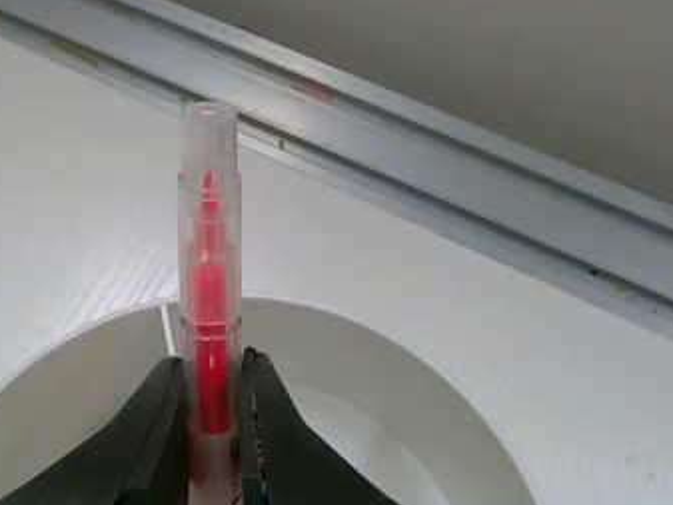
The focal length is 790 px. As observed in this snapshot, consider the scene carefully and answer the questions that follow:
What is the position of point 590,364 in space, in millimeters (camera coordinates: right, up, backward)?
(89, -40, -292)

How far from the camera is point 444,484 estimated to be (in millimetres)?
263

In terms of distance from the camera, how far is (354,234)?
1.006 feet

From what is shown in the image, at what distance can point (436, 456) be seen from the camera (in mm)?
263

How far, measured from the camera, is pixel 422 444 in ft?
0.868

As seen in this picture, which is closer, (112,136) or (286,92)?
(112,136)

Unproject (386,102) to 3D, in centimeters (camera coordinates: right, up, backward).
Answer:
(2.1, 6.6, -35.5)

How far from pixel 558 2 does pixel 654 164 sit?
8.6 centimetres

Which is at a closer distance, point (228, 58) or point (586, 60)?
point (586, 60)

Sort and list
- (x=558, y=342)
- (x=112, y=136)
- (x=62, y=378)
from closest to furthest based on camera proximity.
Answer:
(x=62, y=378) → (x=558, y=342) → (x=112, y=136)

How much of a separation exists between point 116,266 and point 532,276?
0.156 metres

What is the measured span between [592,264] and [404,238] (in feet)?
0.263

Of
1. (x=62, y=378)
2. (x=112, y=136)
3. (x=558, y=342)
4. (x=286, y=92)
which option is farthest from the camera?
(x=286, y=92)

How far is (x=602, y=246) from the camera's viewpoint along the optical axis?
0.333 metres

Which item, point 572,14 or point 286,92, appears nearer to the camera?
point 572,14

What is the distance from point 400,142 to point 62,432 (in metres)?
0.210

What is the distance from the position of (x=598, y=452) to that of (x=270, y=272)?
0.428 ft

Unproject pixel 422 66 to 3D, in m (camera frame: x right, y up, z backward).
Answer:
(0.037, 0.081, -0.352)

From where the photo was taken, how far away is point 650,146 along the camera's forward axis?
13.20 inches

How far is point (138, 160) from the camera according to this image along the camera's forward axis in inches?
12.36

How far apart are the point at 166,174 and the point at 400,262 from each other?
98 mm

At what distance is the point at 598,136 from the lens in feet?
1.123

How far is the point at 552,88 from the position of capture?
33.2cm
